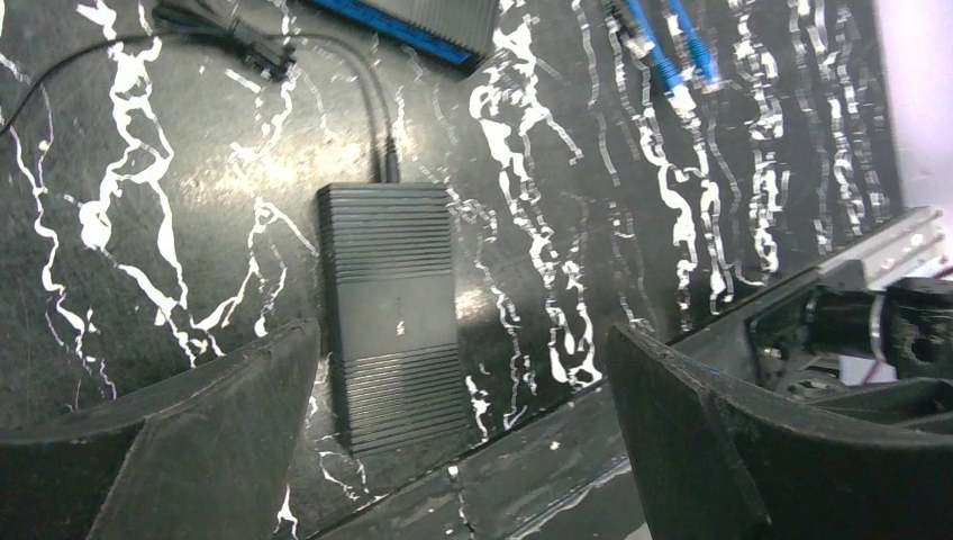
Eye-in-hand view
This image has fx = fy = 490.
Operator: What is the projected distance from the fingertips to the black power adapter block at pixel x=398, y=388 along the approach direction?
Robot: Looks like 3.6cm.
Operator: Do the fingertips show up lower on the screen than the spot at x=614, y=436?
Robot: No.
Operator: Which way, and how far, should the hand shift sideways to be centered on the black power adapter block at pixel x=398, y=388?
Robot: For the black power adapter block at pixel x=398, y=388: 3.4cm left.
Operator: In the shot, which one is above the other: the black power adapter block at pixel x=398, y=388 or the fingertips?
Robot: The fingertips appear above the black power adapter block at pixel x=398, y=388 in the shot.
